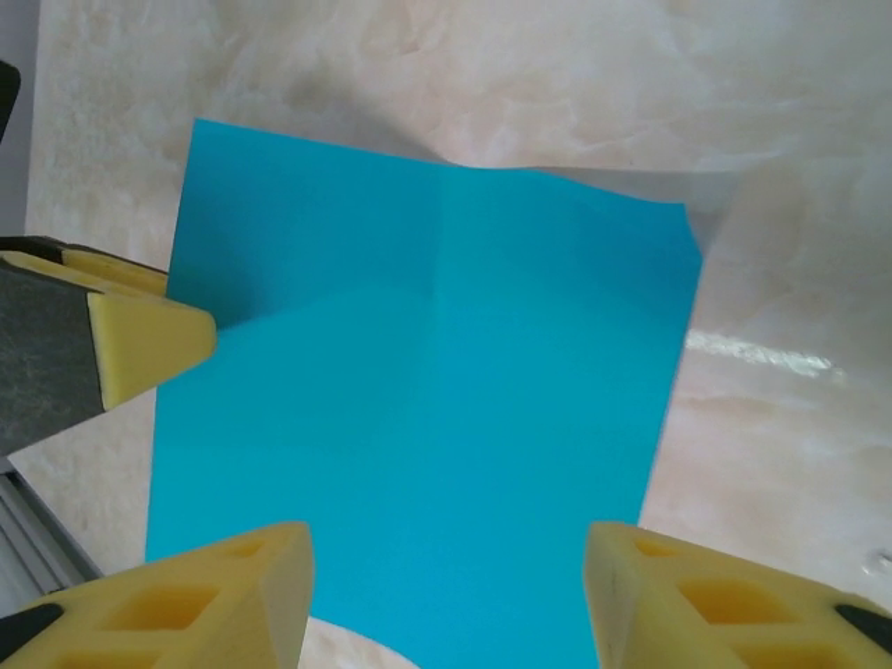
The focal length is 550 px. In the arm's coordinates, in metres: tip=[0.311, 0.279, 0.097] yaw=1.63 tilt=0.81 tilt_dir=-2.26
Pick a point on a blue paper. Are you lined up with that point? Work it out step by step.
Blue paper: pixel (435, 383)
Going straight down, the gripper lands at: (626, 474)
Gap right in the image ≈ -0.066 m
Gap up in the image ≈ 0.027 m
Image right, in the arm's axes = (cos(yaw), sin(yaw)) = (cos(1.63), sin(1.63)) = (-0.059, 0.998)
Image up, in the arm's axes = (-sin(yaw), cos(yaw)) = (-0.998, -0.059)
Move = gap right * image right + gap up * image up = -0.066 * (-0.059, 0.998) + 0.027 * (-0.998, -0.059) = (-0.023, -0.067) m
Goal = tip + move = (0.311, 0.279) + (-0.023, -0.067) = (0.288, 0.212) m
Length of the move = sqrt((-0.023)^2 + (-0.067)^2) = 0.071 m
Lined up (within 0.02 m)? 0.071 >= 0.02, so no
